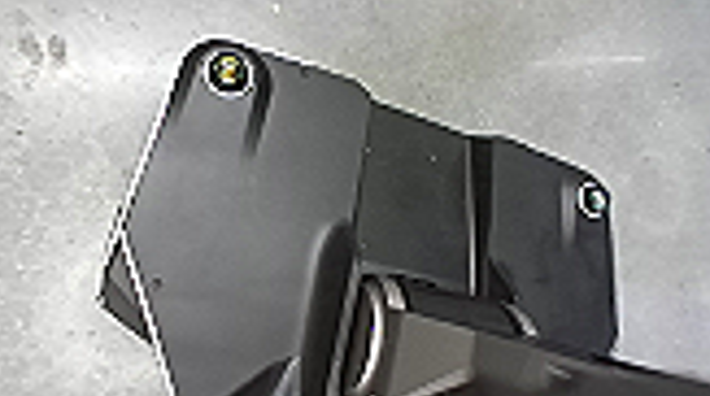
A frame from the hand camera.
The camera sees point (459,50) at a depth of 93.3 cm.
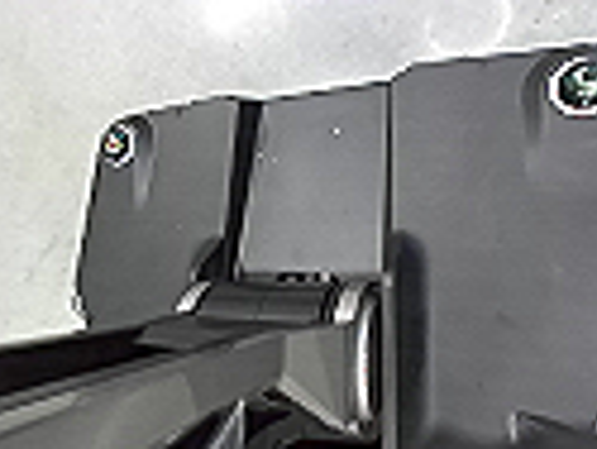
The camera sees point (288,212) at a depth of 51.4 cm.
